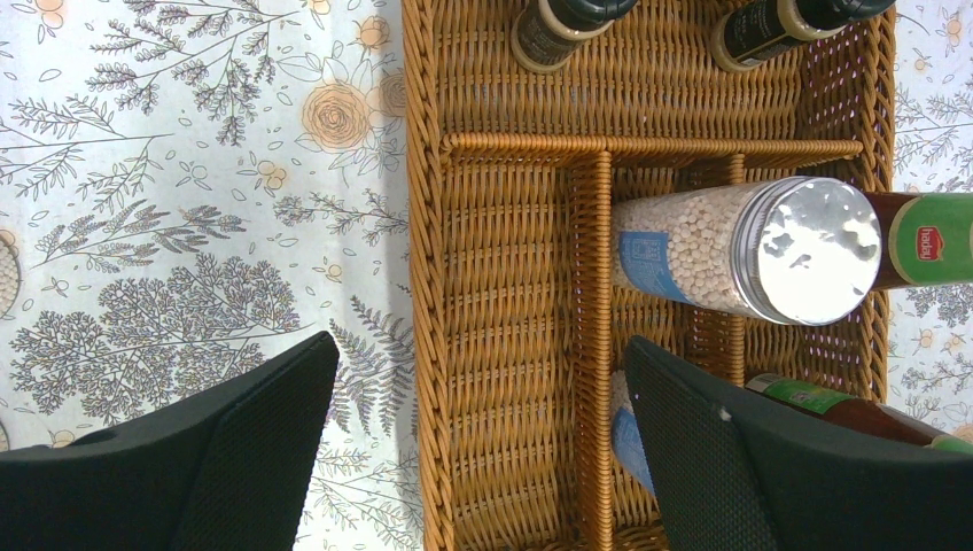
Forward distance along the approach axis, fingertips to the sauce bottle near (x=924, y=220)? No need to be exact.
Still 7 centimeters.

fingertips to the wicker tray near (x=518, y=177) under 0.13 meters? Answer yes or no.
no

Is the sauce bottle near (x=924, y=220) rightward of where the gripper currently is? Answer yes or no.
yes

